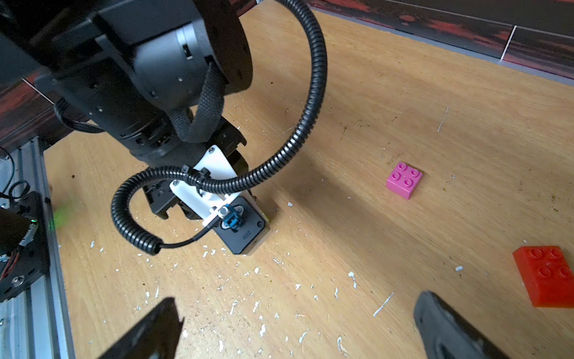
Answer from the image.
| range pixel (350,69) to pixel (188,267) (cm) | 41.9 |
| 3D distance between pixel (164,285) and pixel (237,63) (cm) | 30.2 |
| nearer the camera, pixel (161,117) or pixel (237,63) | pixel (237,63) |
| pixel (188,267) depth (from camera) (cm) | 34.4 |
| nearer the camera, pixel (350,69) or pixel (456,200) | pixel (456,200) |
| depth of pixel (164,285) (cm) | 34.1 |
